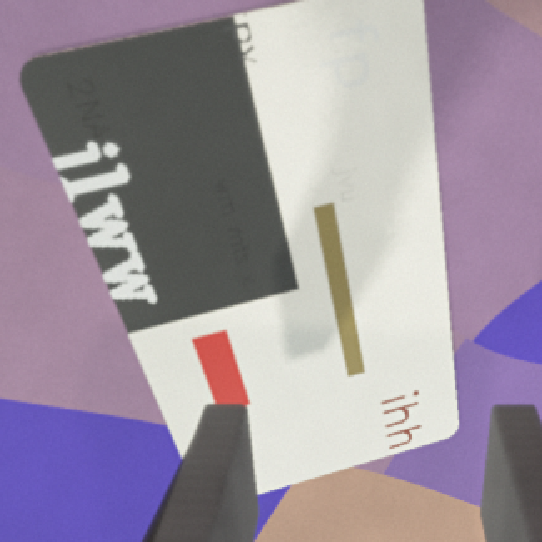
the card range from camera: 0.100 m.
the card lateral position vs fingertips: 0.016 m left.
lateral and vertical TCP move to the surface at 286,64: 0.012 m left, then 0.053 m up.
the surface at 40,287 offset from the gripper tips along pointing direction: 0.012 m.
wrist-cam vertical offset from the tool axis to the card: 0.030 m up.
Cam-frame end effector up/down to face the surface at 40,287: Up.
